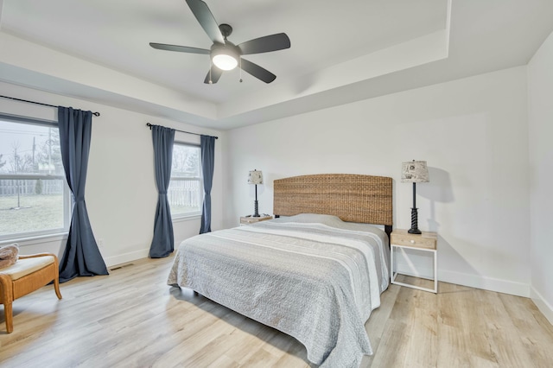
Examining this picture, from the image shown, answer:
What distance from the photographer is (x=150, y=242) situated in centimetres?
408

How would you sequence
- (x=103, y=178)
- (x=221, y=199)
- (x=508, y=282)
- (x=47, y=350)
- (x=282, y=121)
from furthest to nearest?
(x=221, y=199), (x=282, y=121), (x=103, y=178), (x=508, y=282), (x=47, y=350)

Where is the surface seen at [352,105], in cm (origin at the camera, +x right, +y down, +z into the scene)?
(115, -119, 357)

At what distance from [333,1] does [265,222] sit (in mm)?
2715

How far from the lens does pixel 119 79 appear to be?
3135mm

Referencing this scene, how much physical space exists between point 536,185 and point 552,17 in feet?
4.84

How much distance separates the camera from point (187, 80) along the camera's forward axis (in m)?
3.42

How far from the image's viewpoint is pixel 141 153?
396 centimetres

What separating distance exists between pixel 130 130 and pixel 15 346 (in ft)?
9.75

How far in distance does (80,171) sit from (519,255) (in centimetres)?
542

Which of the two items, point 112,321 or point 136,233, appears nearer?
point 112,321

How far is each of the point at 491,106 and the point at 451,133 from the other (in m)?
0.44

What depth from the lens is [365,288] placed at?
6.68ft

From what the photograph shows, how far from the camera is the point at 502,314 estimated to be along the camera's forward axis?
216 centimetres

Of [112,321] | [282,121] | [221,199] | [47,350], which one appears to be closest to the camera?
[47,350]

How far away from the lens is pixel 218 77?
2.58 meters

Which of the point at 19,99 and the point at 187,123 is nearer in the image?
the point at 19,99

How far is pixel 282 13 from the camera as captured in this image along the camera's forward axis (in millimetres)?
2123

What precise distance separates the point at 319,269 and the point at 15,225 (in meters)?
3.74

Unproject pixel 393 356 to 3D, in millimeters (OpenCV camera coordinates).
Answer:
(830, 1222, 1659)

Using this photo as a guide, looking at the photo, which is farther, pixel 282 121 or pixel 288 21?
pixel 282 121

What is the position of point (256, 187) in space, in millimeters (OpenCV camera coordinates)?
(-403, 60, 4648)

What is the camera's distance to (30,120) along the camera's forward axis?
2.96m
